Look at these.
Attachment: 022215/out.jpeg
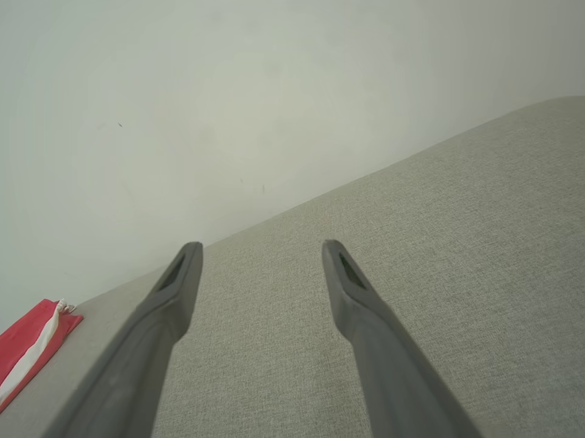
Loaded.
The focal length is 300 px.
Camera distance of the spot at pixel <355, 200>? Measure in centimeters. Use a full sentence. The estimated depth of the spot at pixel <355, 200> from the camera is 40.6 cm.
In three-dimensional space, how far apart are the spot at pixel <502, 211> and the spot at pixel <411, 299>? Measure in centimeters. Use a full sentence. A straight line from the spot at pixel <502, 211> to the spot at pixel <411, 299> would be 11.8 cm long.
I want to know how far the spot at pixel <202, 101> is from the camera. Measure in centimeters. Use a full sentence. The distance between the camera and the spot at pixel <202, 101> comes out to 56.9 cm.
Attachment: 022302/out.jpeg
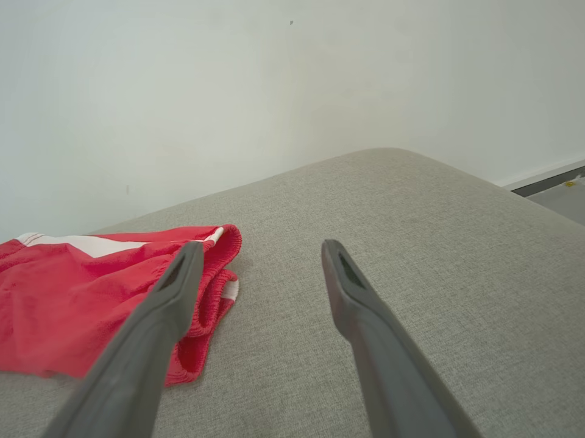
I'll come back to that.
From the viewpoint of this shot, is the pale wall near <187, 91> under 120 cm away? yes
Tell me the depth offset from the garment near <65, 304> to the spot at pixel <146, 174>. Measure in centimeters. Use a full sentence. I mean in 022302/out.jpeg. The range offset of the spot at pixel <146, 174> beyond the garment near <65, 304> is 33.8 cm.
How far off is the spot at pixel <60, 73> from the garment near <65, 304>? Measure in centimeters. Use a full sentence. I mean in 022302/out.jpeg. A straight line from the garment near <65, 304> to the spot at pixel <60, 73> would be 43.9 cm long.
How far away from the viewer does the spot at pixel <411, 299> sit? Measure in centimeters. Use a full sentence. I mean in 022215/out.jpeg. The scene depth at the spot at pixel <411, 299> is 23.2 cm.
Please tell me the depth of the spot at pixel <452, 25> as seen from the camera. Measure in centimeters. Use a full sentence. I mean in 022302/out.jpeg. From the lens, the spot at pixel <452, 25> is about 61.0 cm away.
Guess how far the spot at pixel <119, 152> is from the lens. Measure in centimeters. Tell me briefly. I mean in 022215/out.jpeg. The spot at pixel <119, 152> sits 61.1 cm from the camera.
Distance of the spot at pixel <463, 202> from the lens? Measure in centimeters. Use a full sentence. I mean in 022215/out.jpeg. From the look of it, the spot at pixel <463, 202> is 29.9 cm from the camera.
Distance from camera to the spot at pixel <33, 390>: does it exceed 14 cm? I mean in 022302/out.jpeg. yes
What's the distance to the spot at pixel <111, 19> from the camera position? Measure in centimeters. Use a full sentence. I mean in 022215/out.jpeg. Along the camera's viewing axis, the spot at pixel <111, 19> is 51.2 cm out.
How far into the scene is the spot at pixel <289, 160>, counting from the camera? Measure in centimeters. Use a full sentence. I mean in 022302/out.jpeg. The distance from the camera to the spot at pixel <289, 160> is 63.9 cm.
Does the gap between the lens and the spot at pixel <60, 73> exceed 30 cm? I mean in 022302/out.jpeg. yes
